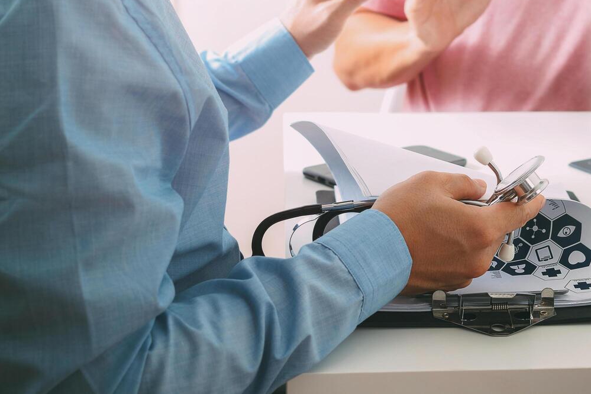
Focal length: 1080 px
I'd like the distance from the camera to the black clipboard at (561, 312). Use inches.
Around 31.4 inches.
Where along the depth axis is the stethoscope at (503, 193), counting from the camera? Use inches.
Around 32.4 inches.
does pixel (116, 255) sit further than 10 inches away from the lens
Yes.
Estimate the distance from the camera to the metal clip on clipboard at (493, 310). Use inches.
Around 31.5 inches.
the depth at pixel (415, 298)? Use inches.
Around 32.2 inches.
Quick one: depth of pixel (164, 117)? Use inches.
Around 28.8 inches.
